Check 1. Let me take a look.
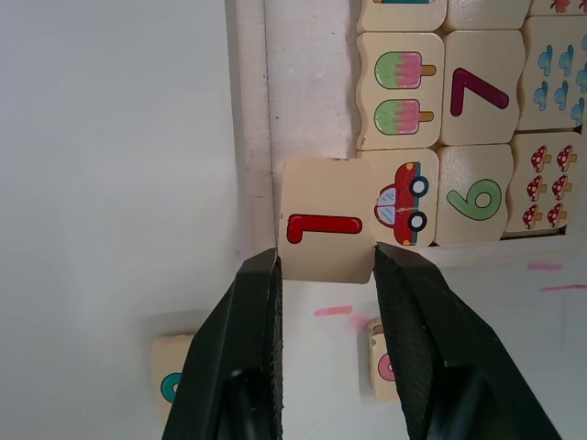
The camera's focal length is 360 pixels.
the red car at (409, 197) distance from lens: 12.3cm.
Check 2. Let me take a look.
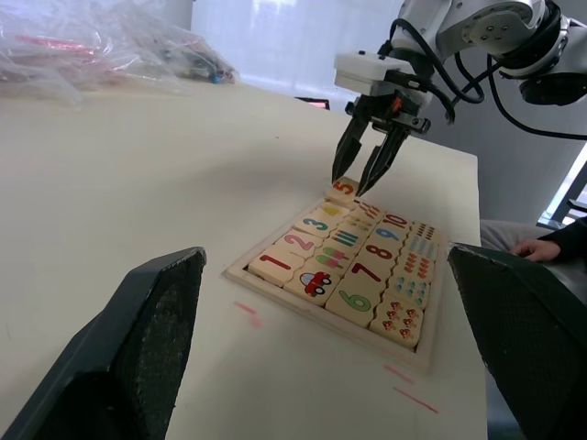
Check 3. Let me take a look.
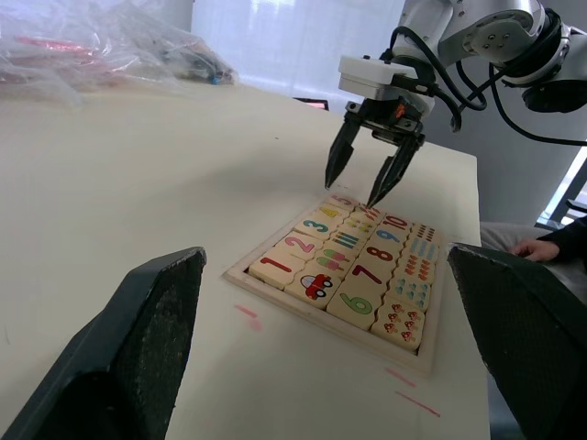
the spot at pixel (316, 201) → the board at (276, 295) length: 15.9cm.
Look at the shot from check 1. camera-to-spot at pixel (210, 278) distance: 12.3cm.
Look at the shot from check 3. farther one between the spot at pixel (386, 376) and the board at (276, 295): The board at (276, 295).
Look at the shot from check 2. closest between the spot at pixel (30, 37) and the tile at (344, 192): The tile at (344, 192).
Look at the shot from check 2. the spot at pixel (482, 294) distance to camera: 8.5cm.
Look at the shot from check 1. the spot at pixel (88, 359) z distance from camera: 12.3cm.
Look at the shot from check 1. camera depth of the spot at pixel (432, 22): 11.0cm.
